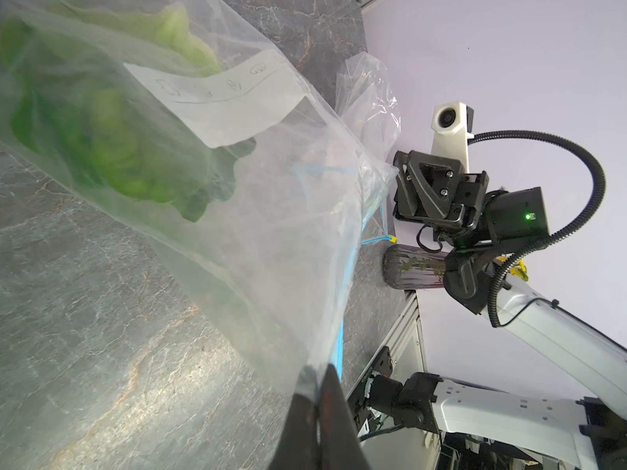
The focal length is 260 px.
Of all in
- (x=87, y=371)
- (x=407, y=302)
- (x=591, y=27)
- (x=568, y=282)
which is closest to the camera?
(x=87, y=371)

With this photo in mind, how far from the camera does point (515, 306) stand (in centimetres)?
32.3

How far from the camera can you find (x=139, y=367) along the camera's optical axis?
25.1cm

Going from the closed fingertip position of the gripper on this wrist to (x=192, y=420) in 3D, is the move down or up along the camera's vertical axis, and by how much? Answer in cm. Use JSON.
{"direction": "down", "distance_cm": 13.9}

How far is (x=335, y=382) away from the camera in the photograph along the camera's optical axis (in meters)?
0.084

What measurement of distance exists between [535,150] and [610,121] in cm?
10.6

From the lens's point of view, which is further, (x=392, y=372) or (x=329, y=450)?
(x=392, y=372)

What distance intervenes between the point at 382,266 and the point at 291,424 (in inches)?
23.30

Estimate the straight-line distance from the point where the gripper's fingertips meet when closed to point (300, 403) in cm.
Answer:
2.2

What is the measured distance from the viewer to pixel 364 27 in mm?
643

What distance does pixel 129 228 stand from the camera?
9.65 inches

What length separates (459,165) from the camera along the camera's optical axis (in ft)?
0.905

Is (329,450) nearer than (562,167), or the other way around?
(329,450)

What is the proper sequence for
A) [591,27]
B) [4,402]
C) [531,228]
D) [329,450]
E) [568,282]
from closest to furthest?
[329,450] → [4,402] → [531,228] → [591,27] → [568,282]

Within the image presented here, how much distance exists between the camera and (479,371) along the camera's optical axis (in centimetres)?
75.7

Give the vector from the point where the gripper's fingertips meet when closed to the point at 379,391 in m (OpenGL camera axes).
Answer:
(0.132, -0.243, -0.436)

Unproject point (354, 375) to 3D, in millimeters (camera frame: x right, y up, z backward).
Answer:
(83, -265, -536)

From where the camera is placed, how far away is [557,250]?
22.23 inches

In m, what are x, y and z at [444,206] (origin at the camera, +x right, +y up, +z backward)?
(0.135, 0.028, -0.273)

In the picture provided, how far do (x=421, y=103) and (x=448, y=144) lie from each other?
0.405 meters

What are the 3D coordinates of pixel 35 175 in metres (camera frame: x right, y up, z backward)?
(-0.212, 0.042, -0.199)

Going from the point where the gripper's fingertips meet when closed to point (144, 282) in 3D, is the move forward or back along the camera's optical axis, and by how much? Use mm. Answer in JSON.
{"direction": "forward", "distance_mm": 158}

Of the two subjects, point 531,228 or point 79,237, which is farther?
point 531,228

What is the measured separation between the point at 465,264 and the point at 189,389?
0.344 metres

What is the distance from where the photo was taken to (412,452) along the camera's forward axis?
74.8cm

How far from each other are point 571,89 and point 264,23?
1.814 ft

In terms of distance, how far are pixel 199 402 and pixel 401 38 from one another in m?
0.755
